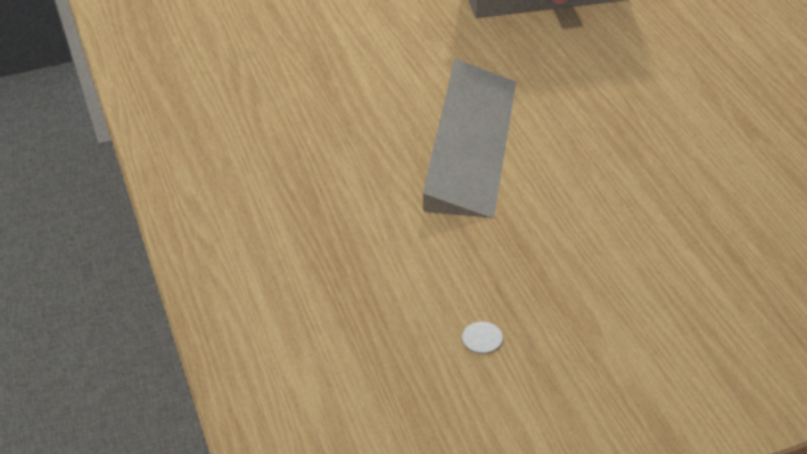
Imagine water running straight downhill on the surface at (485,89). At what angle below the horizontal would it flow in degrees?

Approximately 19°

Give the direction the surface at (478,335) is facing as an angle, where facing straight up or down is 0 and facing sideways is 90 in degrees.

Approximately 0°

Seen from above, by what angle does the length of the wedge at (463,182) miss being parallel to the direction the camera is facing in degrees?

Approximately 11°

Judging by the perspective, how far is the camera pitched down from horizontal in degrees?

Approximately 43°

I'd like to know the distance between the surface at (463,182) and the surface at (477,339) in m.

Approximately 0.14 m

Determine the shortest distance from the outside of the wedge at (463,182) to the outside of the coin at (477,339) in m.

Approximately 0.10 m

